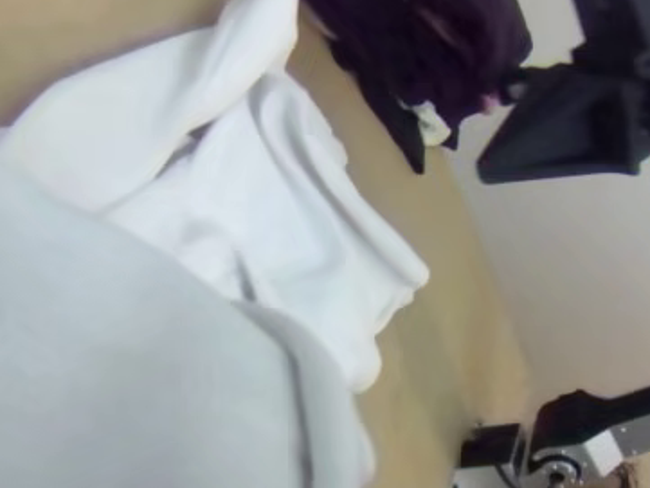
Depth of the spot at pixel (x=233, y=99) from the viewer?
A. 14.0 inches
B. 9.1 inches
A
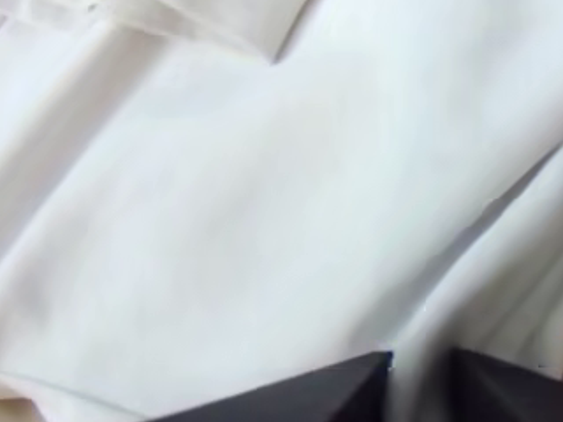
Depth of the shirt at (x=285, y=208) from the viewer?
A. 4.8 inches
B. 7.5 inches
A
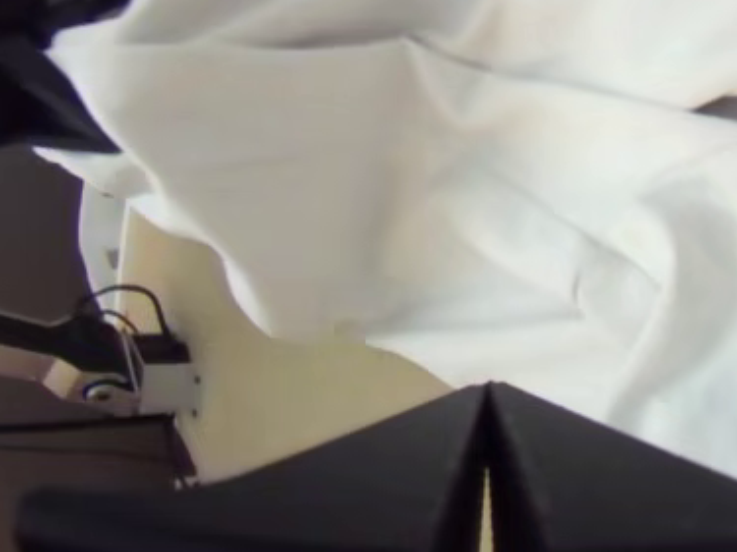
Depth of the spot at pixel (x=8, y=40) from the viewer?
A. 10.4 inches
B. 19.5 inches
A
